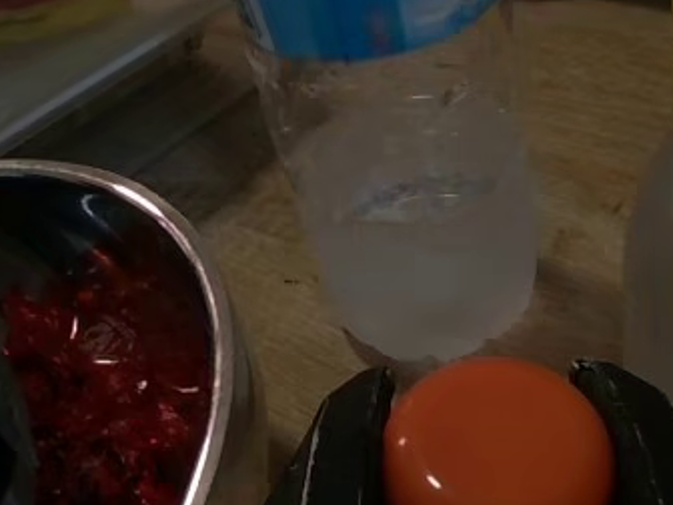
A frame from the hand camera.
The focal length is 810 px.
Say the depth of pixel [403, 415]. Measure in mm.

Approx. 86 mm

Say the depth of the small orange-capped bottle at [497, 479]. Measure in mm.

Approx. 78 mm

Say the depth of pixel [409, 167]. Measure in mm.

Approx. 211 mm

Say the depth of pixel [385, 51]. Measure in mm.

Approx. 184 mm

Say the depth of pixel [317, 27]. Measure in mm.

Approx. 182 mm

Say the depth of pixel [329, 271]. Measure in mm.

Approx. 249 mm

